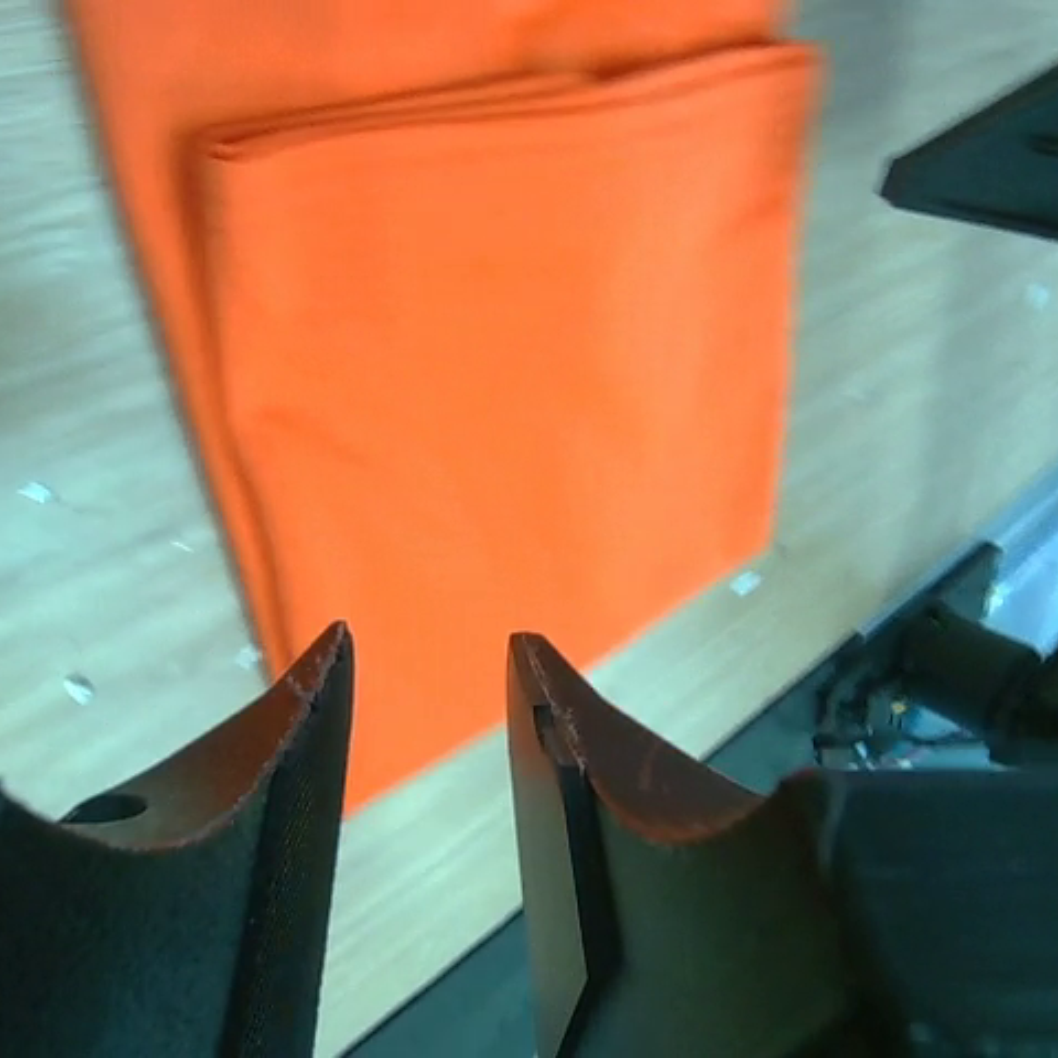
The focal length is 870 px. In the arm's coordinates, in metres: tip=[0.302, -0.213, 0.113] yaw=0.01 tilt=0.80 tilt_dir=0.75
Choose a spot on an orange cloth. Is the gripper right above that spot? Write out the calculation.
Orange cloth: at (474, 320)
Spot straight below the gripper: (211, 497)
Offset right in the picture ≈ 0.074 m
Offset up in the picture ≈ 0.040 m
Picture right, in the arm's axes = (cos(yaw), sin(yaw)) = (cos(0.01), sin(0.01)) = (1.000, 0.010)
Picture up, in the arm's axes = (-sin(yaw), cos(yaw)) = (-0.010, 1.000)
Move = offset right * picture right + offset up * picture up = 0.074 * (1.000, 0.010) + 0.040 * (-0.010, 1.000) = (0.074, 0.041) m
New position = tip + move = (0.302, -0.213) + (0.074, 0.041) = (0.376, -0.172) m
Distance to move = sqrt(0.074^2 + 0.041^2) = 0.085 m
Lined up (within 0.02 m)? 0.085 >= 0.02, so no
